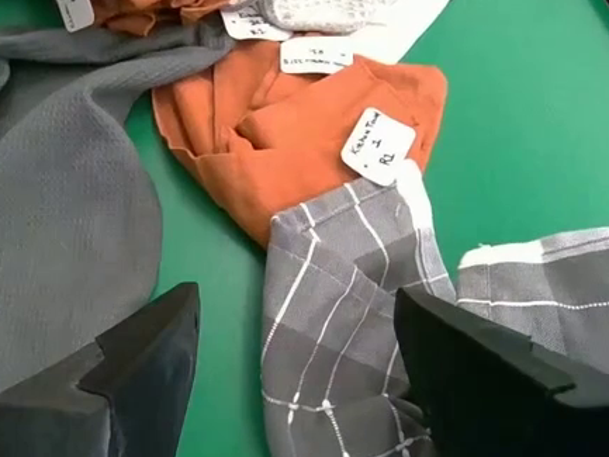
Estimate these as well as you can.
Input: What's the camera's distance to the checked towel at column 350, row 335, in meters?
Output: 0.25 meters
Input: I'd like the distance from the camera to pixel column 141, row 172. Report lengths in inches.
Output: 10 inches
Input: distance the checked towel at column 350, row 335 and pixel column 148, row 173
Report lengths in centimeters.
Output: 15 centimeters
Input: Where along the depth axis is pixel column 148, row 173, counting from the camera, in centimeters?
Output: 27 centimeters
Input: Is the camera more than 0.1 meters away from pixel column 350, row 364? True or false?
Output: true
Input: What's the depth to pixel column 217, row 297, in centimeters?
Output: 25 centimeters
